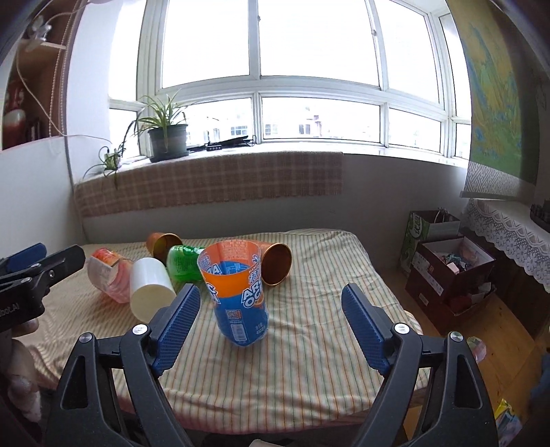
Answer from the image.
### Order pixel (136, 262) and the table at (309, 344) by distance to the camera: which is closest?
The table at (309, 344).

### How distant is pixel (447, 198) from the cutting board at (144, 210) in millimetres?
Not in this picture.

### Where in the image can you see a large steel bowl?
Not in the image.

